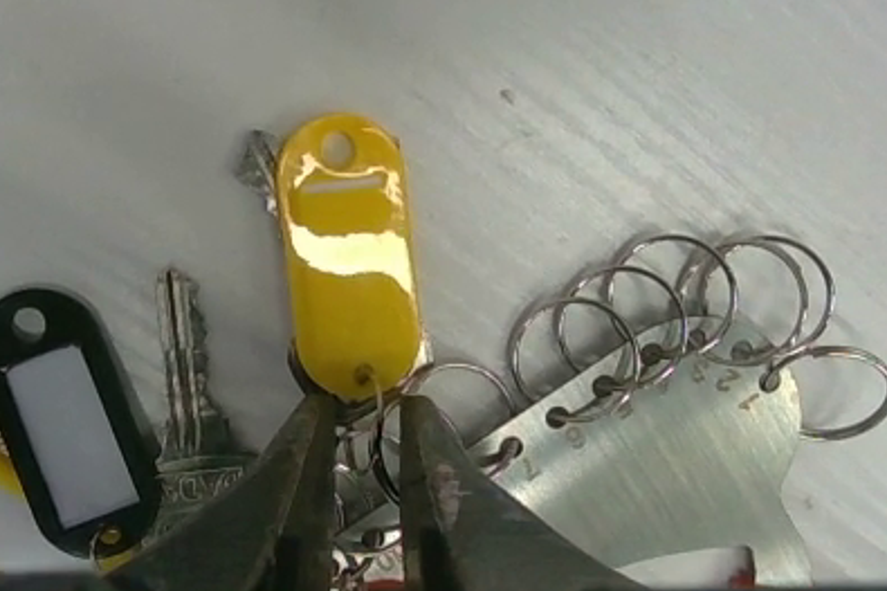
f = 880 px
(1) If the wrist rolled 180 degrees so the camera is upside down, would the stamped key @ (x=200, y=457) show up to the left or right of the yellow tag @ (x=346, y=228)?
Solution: right
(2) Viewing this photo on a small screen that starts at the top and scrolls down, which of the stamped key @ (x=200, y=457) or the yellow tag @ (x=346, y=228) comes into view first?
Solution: the yellow tag
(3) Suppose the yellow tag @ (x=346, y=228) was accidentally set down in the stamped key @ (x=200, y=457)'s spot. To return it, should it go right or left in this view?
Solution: right
